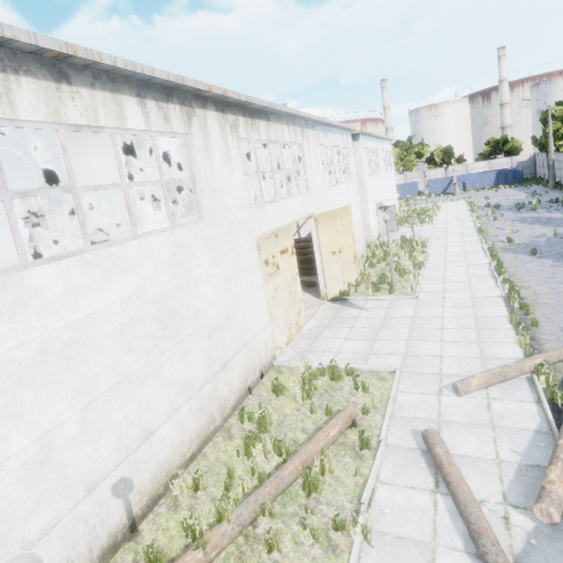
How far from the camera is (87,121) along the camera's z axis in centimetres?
627

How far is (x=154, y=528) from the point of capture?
710 centimetres

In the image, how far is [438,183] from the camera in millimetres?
55789

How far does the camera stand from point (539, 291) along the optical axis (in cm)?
1487

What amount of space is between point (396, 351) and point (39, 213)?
175ft

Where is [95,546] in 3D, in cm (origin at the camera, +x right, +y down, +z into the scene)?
(-293, 412, 636)

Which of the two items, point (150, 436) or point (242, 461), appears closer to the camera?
point (150, 436)

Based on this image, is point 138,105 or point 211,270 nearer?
point 138,105

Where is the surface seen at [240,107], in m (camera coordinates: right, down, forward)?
(-1.23, -5.20, 11.07)

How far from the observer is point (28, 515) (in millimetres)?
5397

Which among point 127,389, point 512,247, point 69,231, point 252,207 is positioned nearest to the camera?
point 127,389

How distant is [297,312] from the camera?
14.3 m

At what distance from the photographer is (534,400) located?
29.1ft

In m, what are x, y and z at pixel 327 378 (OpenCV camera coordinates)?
(1.27, 2.65, 11.13)

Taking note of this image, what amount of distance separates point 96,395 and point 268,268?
6.79 m

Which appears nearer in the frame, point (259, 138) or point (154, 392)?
point (154, 392)

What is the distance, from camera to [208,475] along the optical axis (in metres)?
8.16

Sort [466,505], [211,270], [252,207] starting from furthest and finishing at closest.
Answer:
1. [252,207]
2. [211,270]
3. [466,505]

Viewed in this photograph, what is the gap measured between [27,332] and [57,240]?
20455 millimetres

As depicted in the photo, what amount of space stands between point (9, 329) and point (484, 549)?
700 cm

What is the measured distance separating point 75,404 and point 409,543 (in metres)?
5.44

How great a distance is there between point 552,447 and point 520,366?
255 cm

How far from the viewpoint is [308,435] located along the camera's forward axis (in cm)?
889
